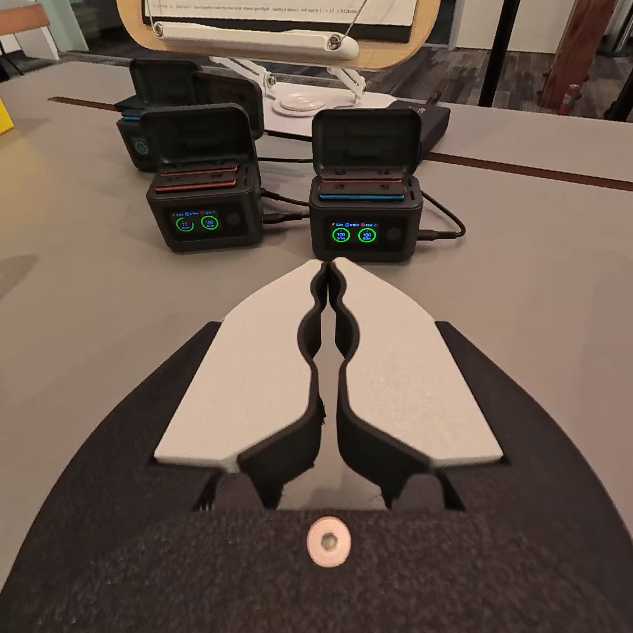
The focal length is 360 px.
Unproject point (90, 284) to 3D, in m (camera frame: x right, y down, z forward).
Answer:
(-0.163, -0.026, 0.268)

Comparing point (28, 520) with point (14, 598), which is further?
point (28, 520)

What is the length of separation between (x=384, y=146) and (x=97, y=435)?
0.823ft

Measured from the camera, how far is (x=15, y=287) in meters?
0.27

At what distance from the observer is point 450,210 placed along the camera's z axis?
305 millimetres

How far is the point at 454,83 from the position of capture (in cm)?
246.9

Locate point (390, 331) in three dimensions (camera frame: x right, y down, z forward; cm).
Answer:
(1.9, 0.3, 9.2)

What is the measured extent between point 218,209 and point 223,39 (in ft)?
0.65

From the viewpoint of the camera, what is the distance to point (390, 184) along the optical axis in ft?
0.78

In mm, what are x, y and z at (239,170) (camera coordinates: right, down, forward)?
(-57, -112, 268)

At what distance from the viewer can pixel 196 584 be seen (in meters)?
0.05

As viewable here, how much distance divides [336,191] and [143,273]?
155 millimetres

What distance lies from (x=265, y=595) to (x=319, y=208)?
0.701 feet

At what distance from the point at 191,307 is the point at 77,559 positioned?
0.20 m

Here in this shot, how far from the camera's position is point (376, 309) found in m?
0.10

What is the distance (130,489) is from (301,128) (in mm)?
442

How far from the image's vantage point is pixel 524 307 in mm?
232

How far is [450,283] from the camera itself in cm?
24.9

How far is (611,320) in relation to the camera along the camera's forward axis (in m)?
0.22
